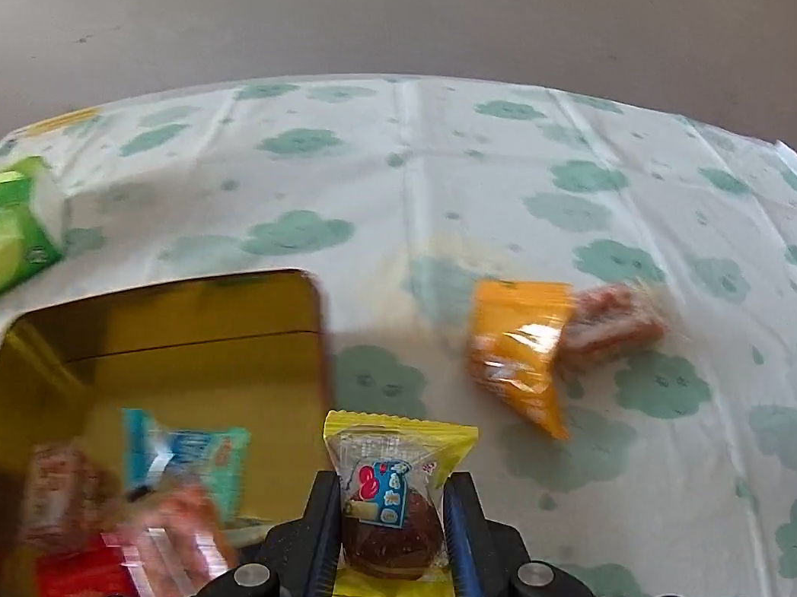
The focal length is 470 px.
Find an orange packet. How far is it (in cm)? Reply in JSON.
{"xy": [518, 322], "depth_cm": 20.0}
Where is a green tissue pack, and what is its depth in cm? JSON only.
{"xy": [19, 226], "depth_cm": 23.7}
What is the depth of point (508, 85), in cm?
42.9
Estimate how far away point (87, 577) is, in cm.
15.6
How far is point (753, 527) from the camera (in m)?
0.184
